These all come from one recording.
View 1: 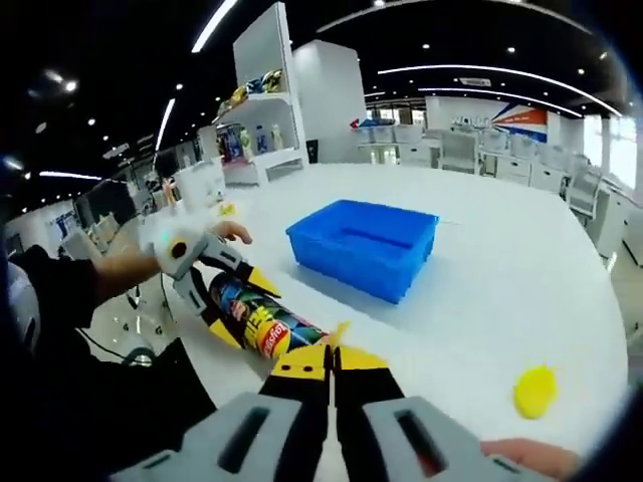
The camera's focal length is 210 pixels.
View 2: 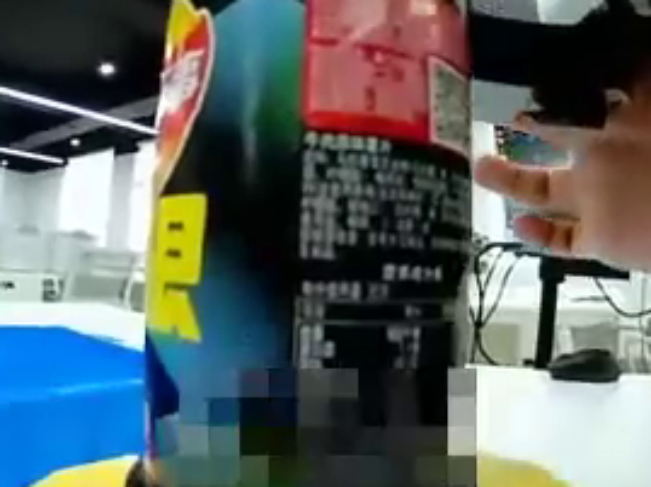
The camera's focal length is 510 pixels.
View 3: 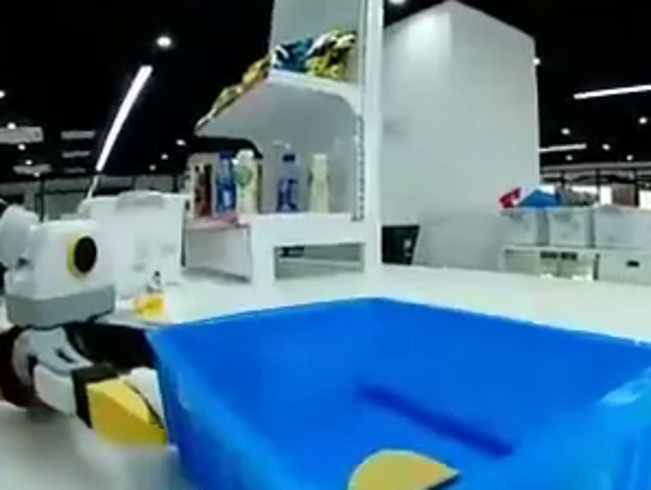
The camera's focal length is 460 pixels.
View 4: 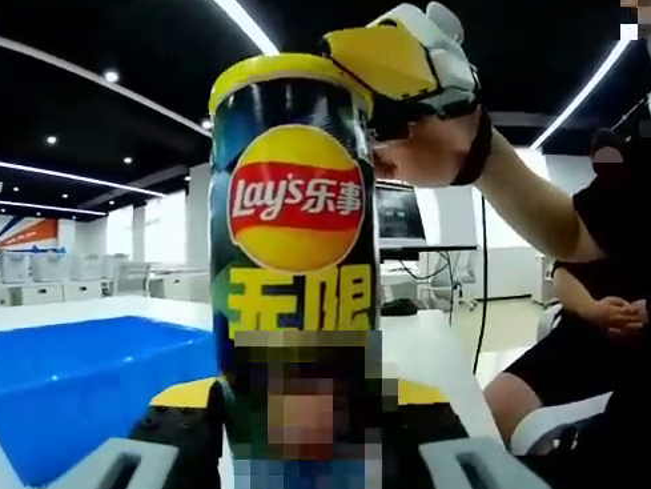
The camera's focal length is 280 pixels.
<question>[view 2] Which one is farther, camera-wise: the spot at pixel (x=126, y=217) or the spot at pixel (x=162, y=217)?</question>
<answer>It's the spot at pixel (x=126, y=217).</answer>
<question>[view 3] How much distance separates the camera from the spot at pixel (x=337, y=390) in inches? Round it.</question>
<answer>Estimated at 12 inches.</answer>
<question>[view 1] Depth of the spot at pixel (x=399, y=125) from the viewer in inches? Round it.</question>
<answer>That's 88 inches.</answer>
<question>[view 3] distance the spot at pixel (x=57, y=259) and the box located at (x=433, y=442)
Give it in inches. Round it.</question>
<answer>Roughly 10 inches.</answer>
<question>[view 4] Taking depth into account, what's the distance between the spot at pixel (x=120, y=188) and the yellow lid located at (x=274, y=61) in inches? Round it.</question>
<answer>They're about 252 inches apart.</answer>
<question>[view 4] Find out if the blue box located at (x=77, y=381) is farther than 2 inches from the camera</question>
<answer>Yes</answer>
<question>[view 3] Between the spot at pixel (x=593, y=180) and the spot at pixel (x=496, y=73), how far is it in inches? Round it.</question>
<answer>I get 107 inches.</answer>
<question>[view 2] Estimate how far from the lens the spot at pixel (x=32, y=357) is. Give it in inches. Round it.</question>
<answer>12 inches, roughly.</answer>
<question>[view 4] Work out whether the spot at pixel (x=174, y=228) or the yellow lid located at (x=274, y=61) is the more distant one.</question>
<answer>Farther: the spot at pixel (x=174, y=228)</answer>
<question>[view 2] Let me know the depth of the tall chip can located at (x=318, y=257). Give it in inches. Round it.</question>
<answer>3 inches from the camera.</answer>
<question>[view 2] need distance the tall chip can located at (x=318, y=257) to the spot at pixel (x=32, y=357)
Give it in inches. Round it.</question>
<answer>Close to 12 inches.</answer>
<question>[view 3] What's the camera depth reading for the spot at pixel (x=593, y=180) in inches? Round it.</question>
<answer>195 inches.</answer>
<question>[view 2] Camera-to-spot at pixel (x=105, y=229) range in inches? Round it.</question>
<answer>The camera is 220 inches from the spot at pixel (x=105, y=229).</answer>
